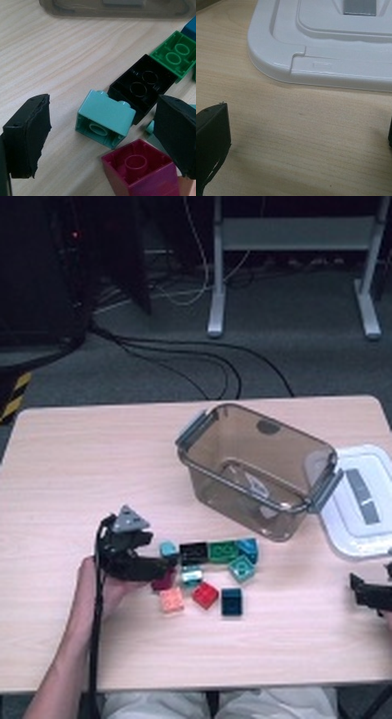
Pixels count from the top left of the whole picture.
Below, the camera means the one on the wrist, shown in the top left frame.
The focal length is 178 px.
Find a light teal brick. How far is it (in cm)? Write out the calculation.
Location: (105, 117)
Edges: (81, 106), (128, 130)
Size in pixels = sqrt((128 - 81)**2 + (130 - 106)**2) = 53 px
Real size ~ 3.1 cm
Depth = focal length * real size / size in pixels = 178 * 3.1 / 53 = 10.4 cm
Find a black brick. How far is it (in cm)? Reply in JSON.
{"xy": [143, 83], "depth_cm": 13.4}
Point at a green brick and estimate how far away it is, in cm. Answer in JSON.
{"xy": [179, 52], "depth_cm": 15.2}
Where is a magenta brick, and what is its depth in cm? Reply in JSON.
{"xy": [140, 166], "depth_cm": 10.8}
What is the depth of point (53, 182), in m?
0.113
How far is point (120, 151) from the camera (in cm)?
11.8
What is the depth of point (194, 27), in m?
0.161
